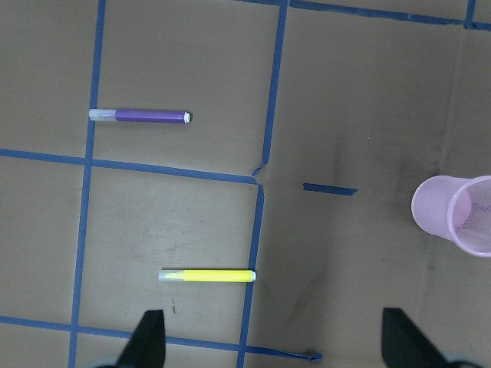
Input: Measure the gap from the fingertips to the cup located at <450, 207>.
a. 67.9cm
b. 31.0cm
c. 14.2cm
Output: b. 31.0cm
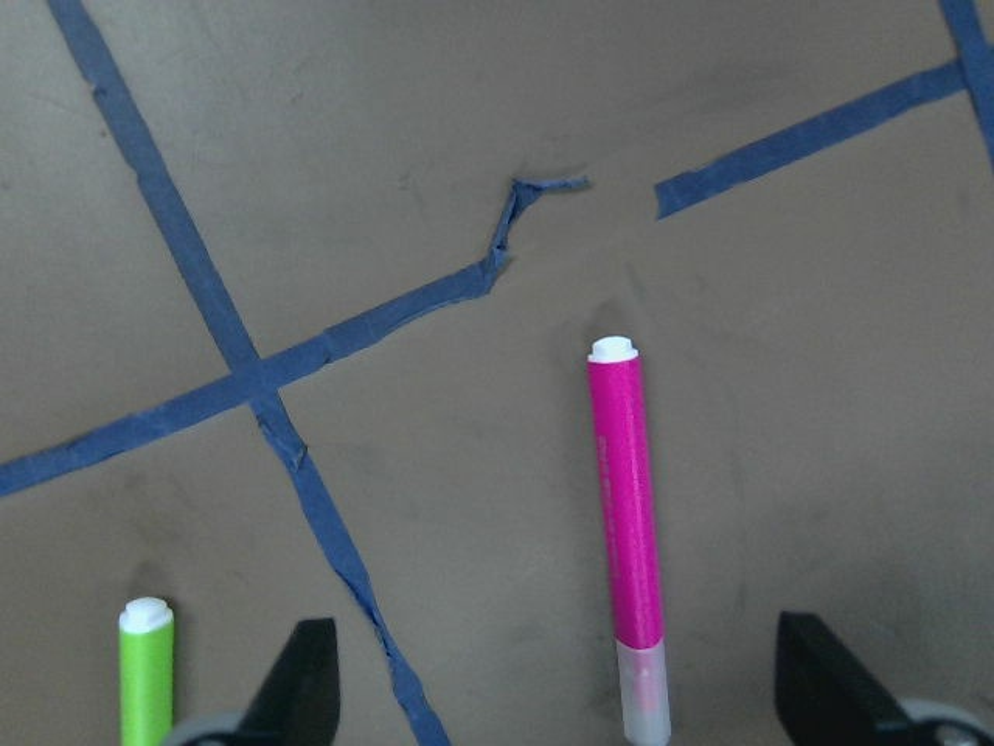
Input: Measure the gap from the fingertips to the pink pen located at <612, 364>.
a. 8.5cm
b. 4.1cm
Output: a. 8.5cm
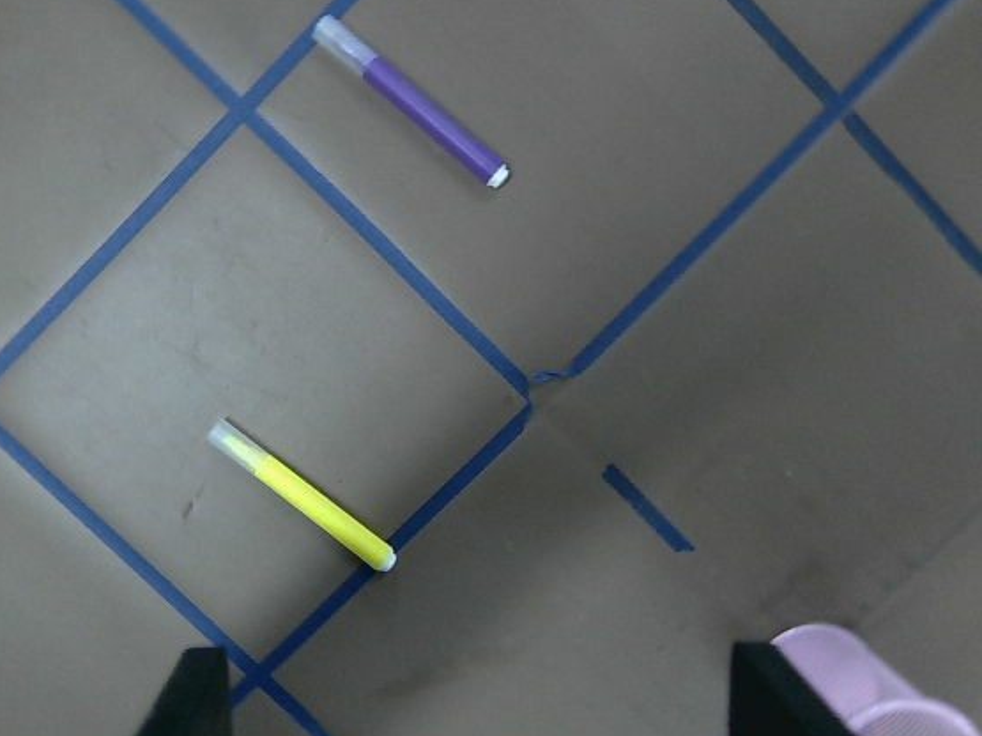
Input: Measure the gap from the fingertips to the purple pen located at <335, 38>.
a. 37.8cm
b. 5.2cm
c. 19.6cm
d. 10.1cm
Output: a. 37.8cm
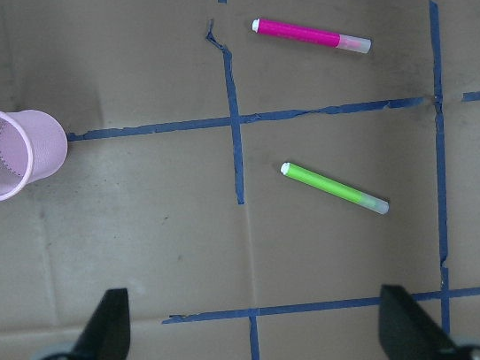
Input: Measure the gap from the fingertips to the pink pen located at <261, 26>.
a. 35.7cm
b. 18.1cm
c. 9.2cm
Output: a. 35.7cm
